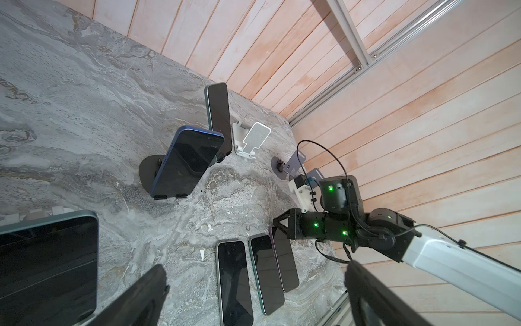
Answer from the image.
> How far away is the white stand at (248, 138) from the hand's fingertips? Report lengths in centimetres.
43.7 cm
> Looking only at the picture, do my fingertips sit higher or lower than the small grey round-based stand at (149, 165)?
lower
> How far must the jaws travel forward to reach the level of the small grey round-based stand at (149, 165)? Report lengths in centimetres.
25.1 cm
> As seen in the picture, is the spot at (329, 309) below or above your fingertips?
below
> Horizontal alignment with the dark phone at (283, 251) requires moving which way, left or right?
right
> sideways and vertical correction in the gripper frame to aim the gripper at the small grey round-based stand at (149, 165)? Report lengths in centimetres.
left: 19.5 cm and down: 6.2 cm
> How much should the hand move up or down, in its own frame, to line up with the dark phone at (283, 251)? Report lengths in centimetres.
down: 31.8 cm
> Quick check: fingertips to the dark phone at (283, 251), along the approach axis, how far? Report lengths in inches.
11.1 in
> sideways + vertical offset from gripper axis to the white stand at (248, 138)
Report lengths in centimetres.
left: 1.2 cm and down: 7.2 cm
